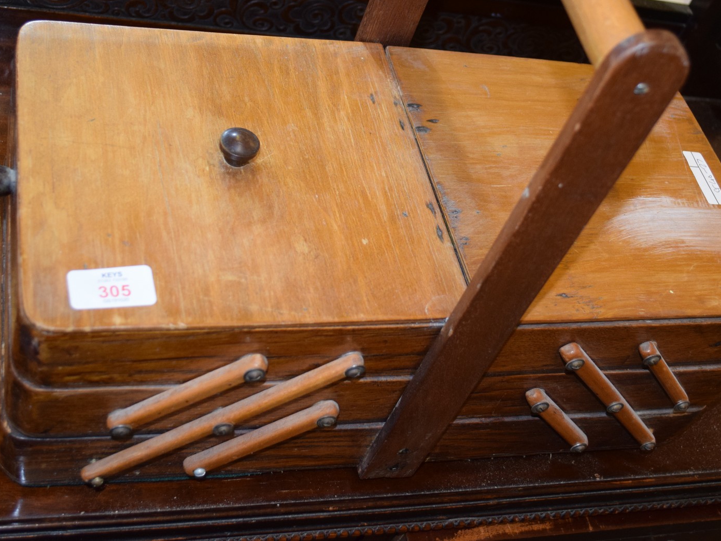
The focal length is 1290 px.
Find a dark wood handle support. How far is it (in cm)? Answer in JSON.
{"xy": [534, 244], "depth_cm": 65.3}
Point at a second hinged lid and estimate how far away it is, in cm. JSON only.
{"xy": [206, 207], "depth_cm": 71.0}
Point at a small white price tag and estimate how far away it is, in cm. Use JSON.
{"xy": [111, 287], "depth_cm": 66.2}
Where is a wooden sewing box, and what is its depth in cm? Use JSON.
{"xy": [340, 251], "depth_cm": 72.0}
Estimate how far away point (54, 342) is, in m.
0.65
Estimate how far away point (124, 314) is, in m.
0.66
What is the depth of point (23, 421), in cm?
69.7
